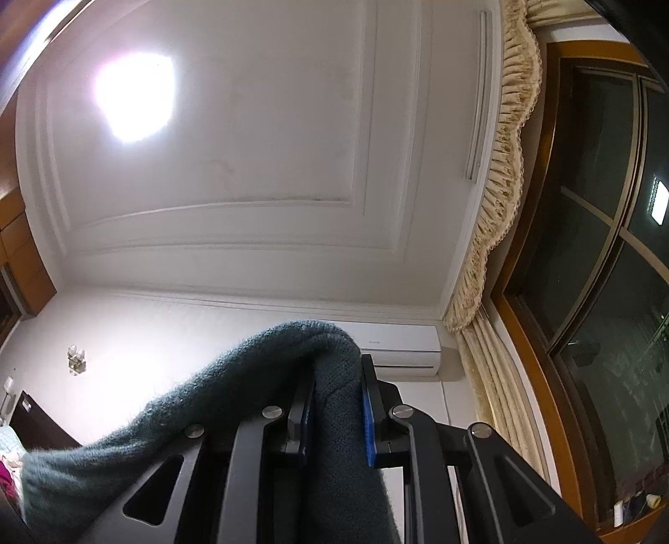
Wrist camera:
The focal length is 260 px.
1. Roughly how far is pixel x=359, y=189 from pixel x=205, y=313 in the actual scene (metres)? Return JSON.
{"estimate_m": 1.50}
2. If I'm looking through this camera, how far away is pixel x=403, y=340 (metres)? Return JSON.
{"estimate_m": 1.50}
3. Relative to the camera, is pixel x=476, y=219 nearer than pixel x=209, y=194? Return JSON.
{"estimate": true}
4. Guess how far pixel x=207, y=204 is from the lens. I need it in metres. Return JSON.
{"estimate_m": 1.63}
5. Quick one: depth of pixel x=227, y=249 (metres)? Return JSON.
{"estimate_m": 1.84}
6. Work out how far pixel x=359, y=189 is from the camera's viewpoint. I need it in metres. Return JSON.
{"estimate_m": 1.52}
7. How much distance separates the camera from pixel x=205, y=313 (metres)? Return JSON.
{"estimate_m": 1.88}
